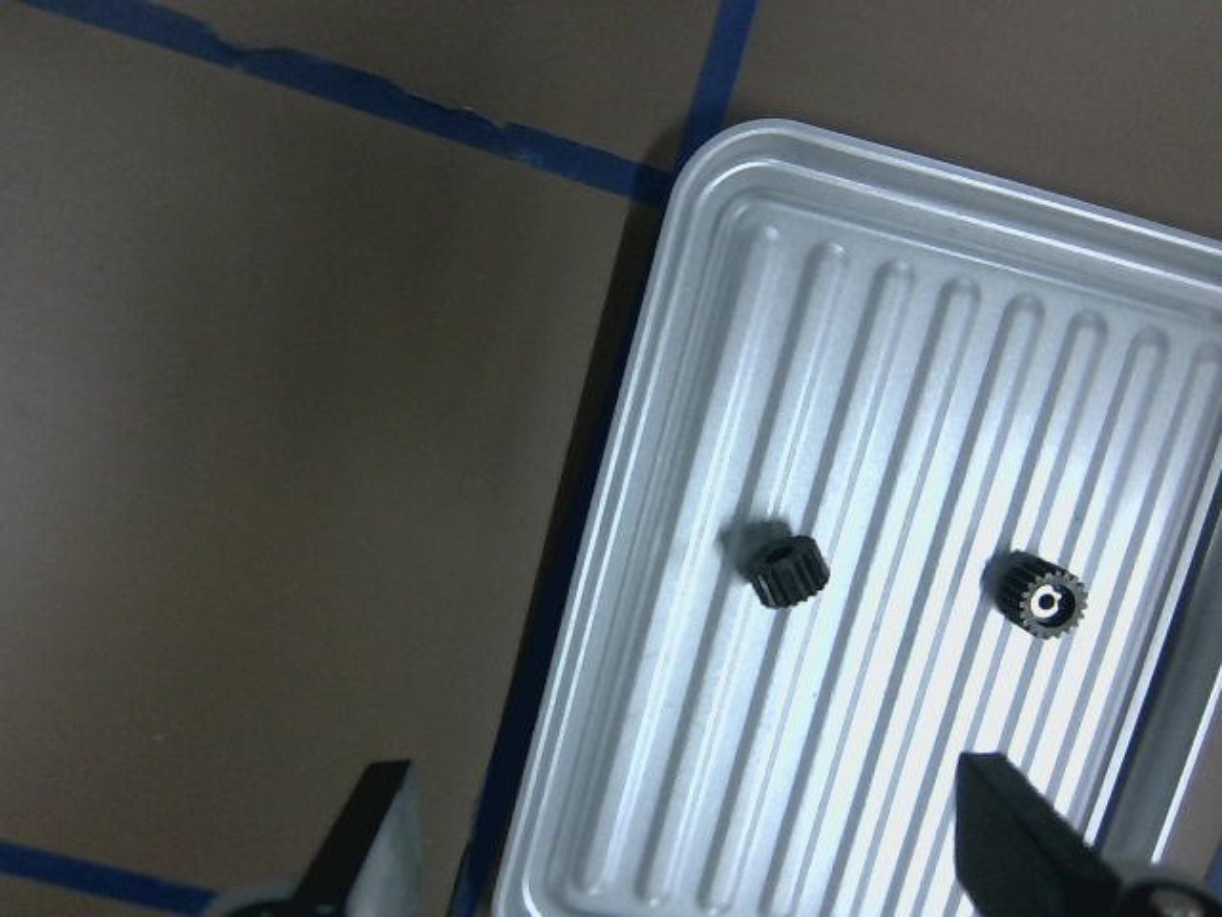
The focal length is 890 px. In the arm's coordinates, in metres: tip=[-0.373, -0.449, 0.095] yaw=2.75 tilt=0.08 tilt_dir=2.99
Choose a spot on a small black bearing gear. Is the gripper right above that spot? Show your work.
Small black bearing gear: at (1041, 597)
Where the gripper would land: (631, 625)
Error right in the image ≈ 0.119 m
Error up in the image ≈ 0.006 m
Image right, in the arm's axes = (cos(yaw), sin(yaw)) = (cos(2.75), sin(2.75)) = (-0.924, 0.382)
Image up, in the arm's axes = (-sin(yaw), cos(yaw)) = (-0.382, -0.924)
Move = error right · image right + error up · image up = 0.119 · (-0.924, 0.382) + 0.006 · (-0.382, -0.924) = (-0.112, 0.040) m
Target = tip + move = (-0.373, -0.449) + (-0.112, 0.040) = (-0.485, -0.409) m
Length of the move = √((-0.112)² + 0.040²) = 0.119 m
Lined up (within 0.02 m)? 0.119 ≥ 0.02, so no
